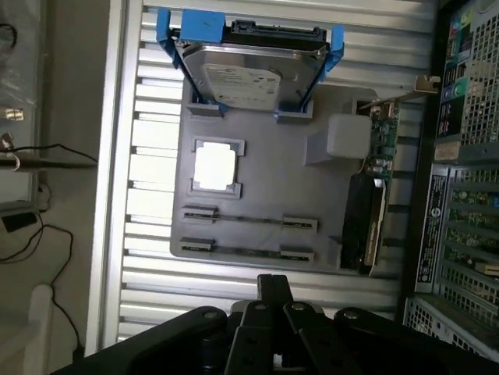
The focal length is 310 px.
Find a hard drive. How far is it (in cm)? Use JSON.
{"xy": [246, 66], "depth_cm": 21.7}
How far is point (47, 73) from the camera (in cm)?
119.2
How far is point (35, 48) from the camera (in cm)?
109.8
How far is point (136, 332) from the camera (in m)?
0.36
